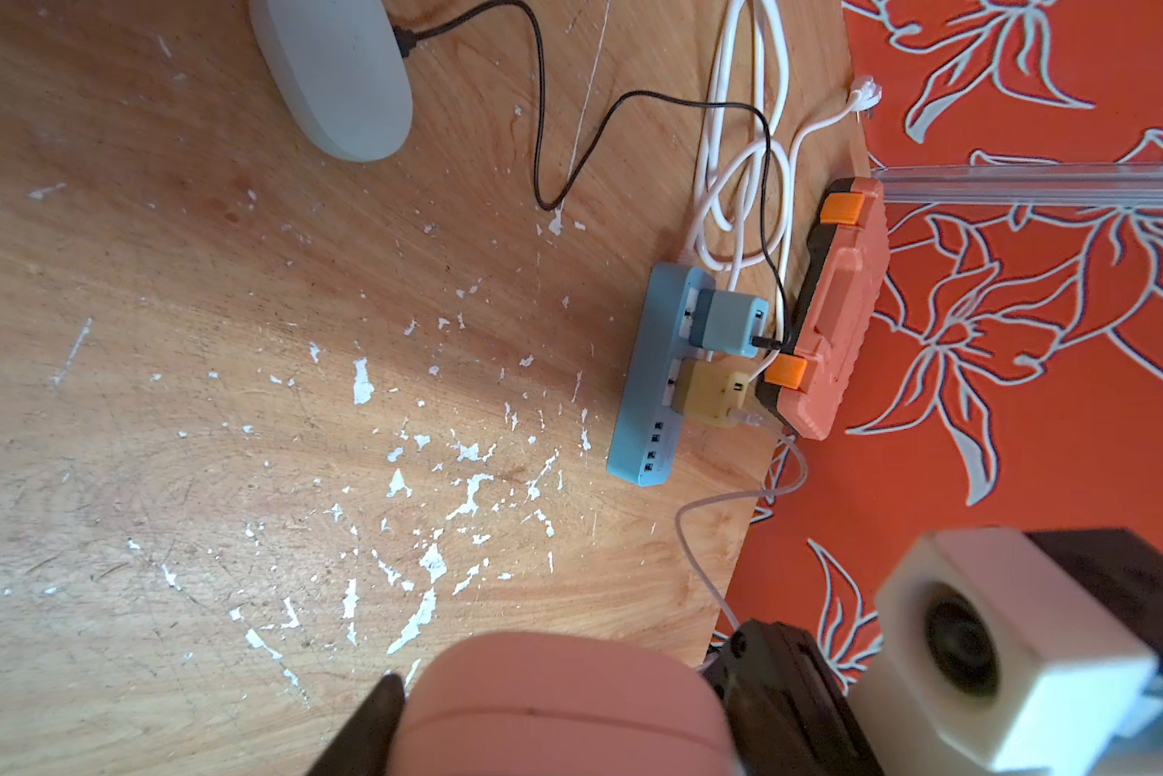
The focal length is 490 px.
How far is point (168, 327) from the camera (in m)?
0.167
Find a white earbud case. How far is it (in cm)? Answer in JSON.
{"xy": [561, 726], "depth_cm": 6.7}
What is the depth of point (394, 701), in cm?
8.8
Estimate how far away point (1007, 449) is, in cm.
62.8
